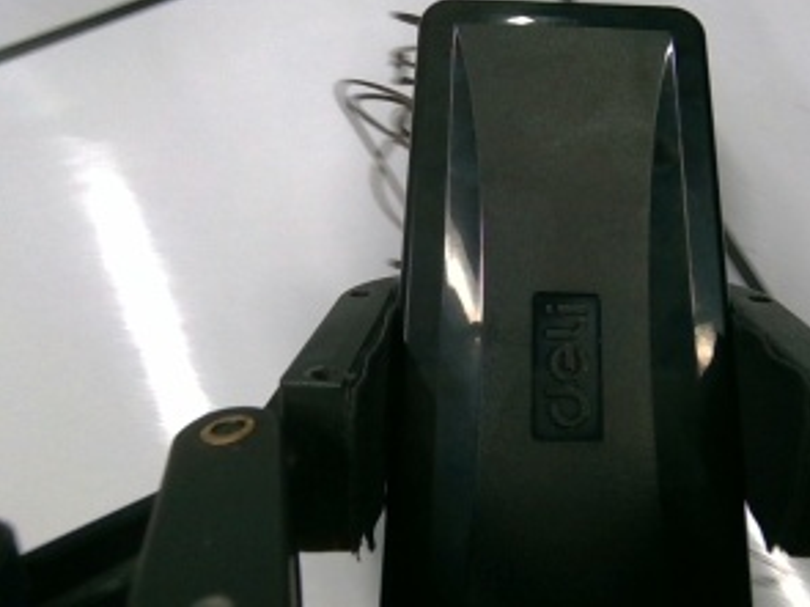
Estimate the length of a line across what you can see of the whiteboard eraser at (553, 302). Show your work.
Physical size ≈ 4.2 cm
Edges: (402, 302), (723, 302)
Apparent size = 723 - 402 = 321 px
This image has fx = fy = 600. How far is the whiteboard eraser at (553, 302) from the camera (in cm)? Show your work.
Distance = focal length × physical size / apparent size = 600 × 4.2 / 321 = 7.9 cm
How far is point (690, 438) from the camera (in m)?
0.073
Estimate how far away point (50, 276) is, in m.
0.117
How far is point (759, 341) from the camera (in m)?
0.072
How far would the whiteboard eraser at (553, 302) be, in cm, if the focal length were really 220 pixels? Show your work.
Distance = focal length × physical size / apparent size = 220 × 4.2 / 321 = 2.9 cm
